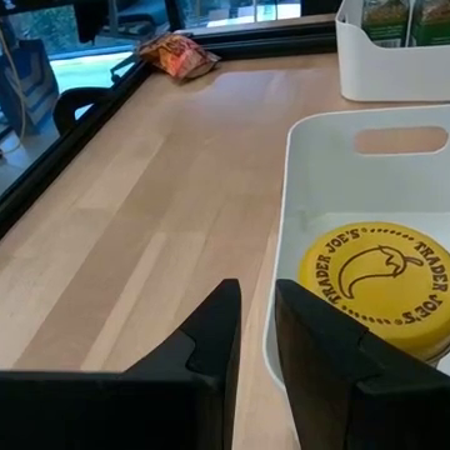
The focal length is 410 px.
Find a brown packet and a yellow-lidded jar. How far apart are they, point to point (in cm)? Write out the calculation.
Brown packet: at (173, 51), depth ~ 58.4 cm
Yellow-lidded jar: at (378, 269), depth ~ 12.5 cm
Offset across the image ~ 28.8 cm
Depth offset = 58.4 - 12.5 = 45.9 cm
Straight-line distance = sqrt(offset across the image**2 + depth offset**2) = sqrt(28.8**2 + 45.9**2) = 54.2 cm
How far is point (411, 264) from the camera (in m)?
0.124
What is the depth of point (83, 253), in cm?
33.1
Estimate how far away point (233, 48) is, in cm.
58.7
